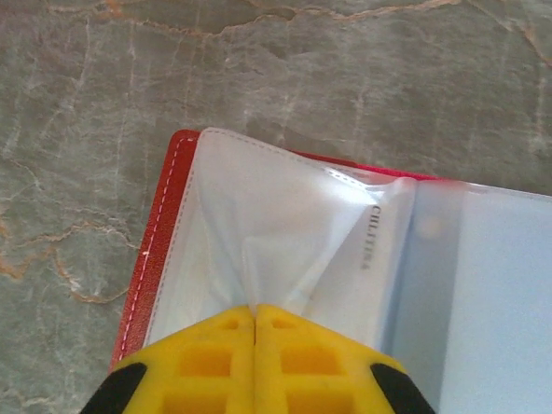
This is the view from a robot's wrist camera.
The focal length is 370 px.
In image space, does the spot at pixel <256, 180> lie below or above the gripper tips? Above
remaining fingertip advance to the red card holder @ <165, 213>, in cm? 3.3 cm
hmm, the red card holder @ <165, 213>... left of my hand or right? Left
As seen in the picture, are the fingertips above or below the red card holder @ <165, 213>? Below
